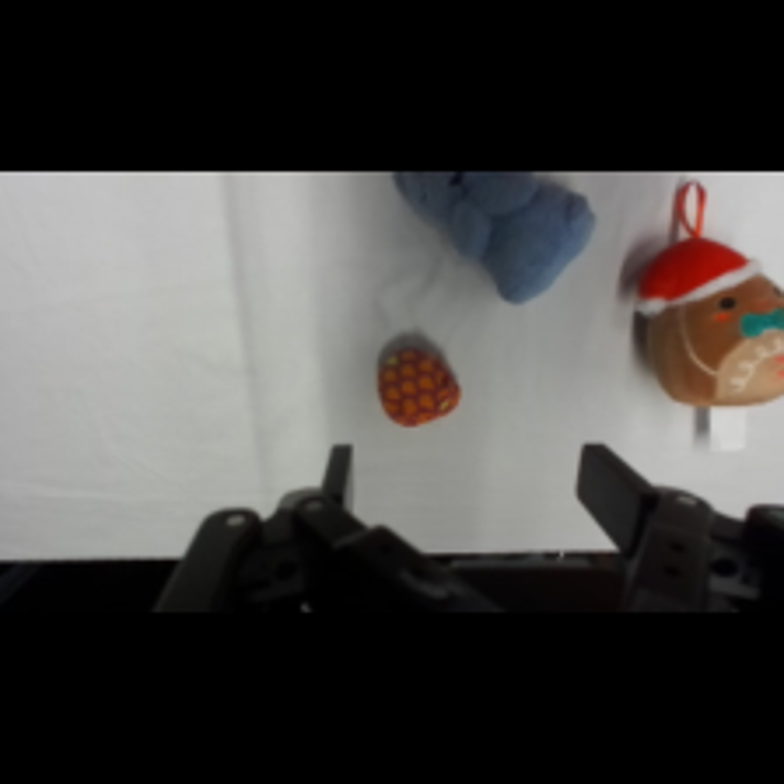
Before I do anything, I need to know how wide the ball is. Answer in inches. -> Somewhere near 2.5 inches.
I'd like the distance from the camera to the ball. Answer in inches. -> Around 13.4 inches.
